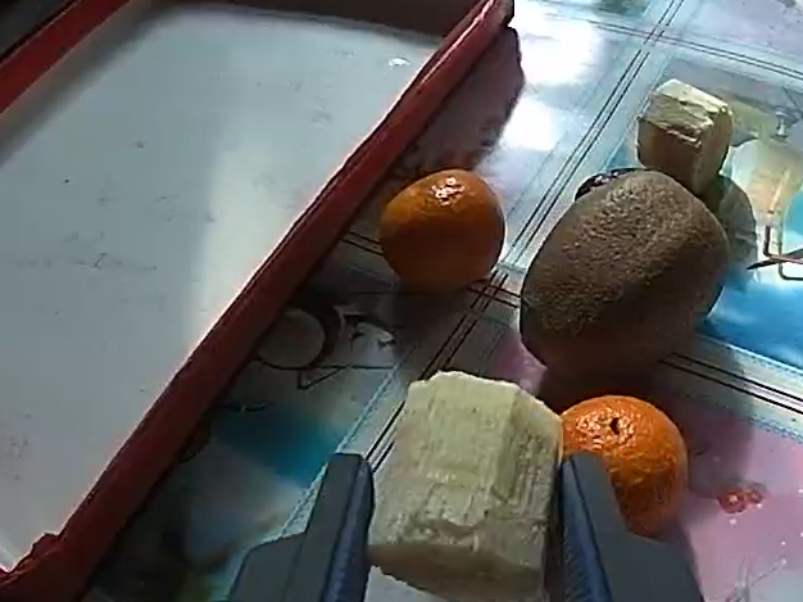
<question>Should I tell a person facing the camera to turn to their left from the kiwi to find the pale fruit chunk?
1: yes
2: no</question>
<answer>2</answer>
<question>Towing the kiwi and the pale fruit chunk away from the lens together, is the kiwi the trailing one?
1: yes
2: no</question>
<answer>2</answer>
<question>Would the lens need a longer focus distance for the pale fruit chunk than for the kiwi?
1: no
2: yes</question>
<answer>1</answer>
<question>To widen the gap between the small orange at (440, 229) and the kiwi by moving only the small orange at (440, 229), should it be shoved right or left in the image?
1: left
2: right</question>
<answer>1</answer>
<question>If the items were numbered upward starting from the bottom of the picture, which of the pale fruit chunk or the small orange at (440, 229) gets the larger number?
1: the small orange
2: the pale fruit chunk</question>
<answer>1</answer>
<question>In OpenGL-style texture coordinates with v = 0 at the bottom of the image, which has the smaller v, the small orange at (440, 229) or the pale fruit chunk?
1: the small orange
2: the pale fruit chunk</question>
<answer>2</answer>
